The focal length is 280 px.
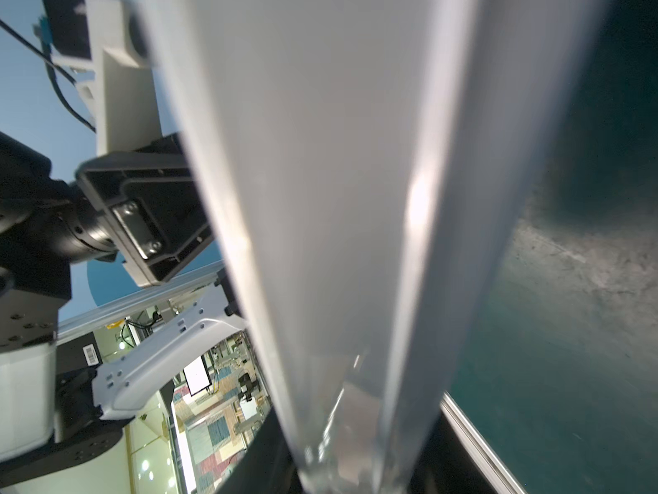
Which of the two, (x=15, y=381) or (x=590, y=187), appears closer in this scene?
(x=590, y=187)

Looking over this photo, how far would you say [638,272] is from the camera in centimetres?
12.5

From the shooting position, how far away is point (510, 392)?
21.6cm

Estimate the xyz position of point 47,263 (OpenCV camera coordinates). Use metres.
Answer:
(-0.213, 0.011, 0.225)

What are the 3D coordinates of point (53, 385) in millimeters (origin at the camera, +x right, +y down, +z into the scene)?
(-293, 137, 321)

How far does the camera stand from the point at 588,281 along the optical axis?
0.143m

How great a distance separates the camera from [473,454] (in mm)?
61

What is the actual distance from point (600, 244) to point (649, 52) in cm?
7.8

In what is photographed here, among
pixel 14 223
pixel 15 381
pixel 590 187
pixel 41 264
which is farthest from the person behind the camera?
pixel 15 381

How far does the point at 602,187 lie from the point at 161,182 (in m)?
0.216

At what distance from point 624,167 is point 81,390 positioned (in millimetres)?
521

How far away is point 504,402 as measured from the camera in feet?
0.739

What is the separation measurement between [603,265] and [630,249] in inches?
0.53

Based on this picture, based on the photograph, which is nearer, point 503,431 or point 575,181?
point 575,181

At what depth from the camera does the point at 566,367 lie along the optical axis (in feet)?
0.563

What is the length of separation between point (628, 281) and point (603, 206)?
3.7 cm

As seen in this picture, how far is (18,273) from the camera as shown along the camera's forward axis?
0.211 m

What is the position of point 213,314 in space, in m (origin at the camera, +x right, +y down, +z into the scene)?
(-0.142, 0.077, 0.359)

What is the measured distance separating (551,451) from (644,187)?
188mm

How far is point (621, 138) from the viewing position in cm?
11.4

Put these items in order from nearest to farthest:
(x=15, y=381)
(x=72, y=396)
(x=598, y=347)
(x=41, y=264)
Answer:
(x=598, y=347) → (x=41, y=264) → (x=15, y=381) → (x=72, y=396)

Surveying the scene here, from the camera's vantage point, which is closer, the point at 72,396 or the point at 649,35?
the point at 649,35

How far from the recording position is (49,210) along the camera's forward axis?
20.0cm
